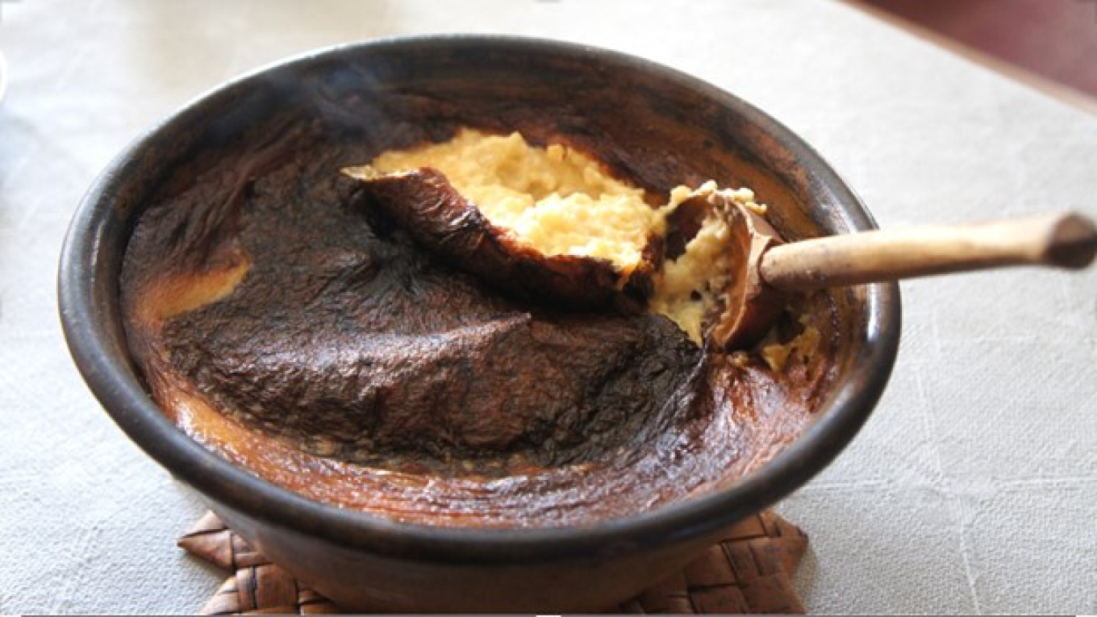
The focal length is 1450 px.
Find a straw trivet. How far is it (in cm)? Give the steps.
Location: (688, 589)
Edge pixels: (188, 550), (793, 572)
Span in the image = sqrt((793 - 188)**2 + (572 - 550)**2) = 605 px
True span ~ 18.9 cm
Depth = focal length * true span / span in the image = 1450 * 18.9 / 605 = 45.3 cm
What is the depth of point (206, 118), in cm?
46.3
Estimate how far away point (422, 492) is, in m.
0.397
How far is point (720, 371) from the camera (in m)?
0.439
